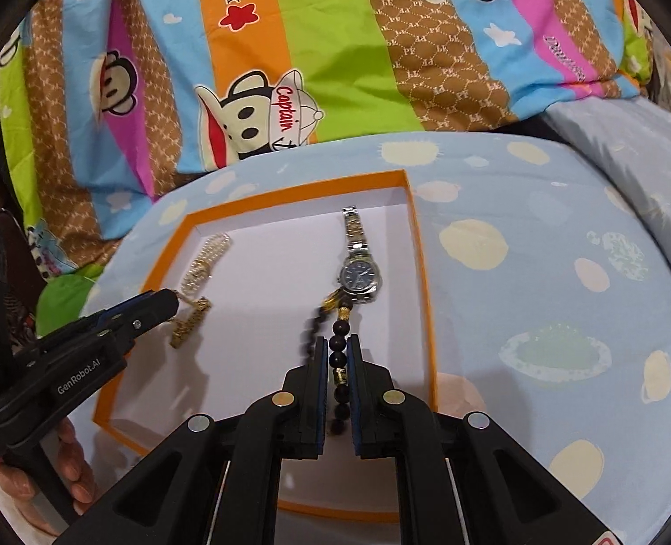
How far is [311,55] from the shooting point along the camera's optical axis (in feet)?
1.05

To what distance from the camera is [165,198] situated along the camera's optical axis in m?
0.38

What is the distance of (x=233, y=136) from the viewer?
1.211 feet

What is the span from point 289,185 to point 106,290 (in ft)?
0.91

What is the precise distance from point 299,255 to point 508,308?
0.14 meters

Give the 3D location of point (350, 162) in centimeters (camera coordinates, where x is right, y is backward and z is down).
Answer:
(1.6, -27.3, -11.7)

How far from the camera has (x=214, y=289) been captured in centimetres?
20.1

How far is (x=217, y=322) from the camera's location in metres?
0.18

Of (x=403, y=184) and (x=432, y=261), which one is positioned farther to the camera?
(x=403, y=184)

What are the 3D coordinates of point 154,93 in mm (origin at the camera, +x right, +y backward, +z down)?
(-384, -392, -384)

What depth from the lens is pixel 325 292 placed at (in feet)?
0.56

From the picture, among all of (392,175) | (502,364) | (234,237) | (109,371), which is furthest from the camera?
(234,237)

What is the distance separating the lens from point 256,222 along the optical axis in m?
0.23

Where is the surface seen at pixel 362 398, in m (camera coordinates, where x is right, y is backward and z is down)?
(0.008, -0.078, 0.039)

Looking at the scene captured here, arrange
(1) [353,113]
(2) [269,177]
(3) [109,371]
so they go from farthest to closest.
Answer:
(1) [353,113], (2) [269,177], (3) [109,371]

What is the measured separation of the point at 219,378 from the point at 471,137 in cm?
33.7

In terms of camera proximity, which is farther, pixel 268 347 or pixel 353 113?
pixel 353 113

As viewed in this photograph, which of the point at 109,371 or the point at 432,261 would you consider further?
the point at 432,261

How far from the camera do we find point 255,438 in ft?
0.20

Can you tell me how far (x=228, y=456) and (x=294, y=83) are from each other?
1.463ft

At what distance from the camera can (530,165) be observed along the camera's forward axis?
20.6 cm

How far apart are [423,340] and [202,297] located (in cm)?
16.1

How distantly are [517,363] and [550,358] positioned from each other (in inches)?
0.82
